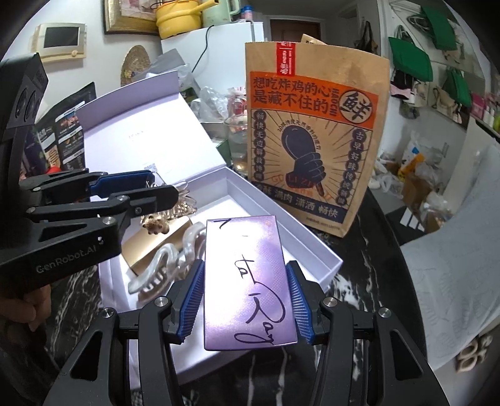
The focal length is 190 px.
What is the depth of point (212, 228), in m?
0.129
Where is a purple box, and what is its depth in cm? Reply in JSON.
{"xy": [249, 313], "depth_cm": 9.3}
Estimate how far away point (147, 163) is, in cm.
26.2
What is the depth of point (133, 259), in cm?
19.4
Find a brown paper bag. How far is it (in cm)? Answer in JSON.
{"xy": [318, 100], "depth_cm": 15.6}
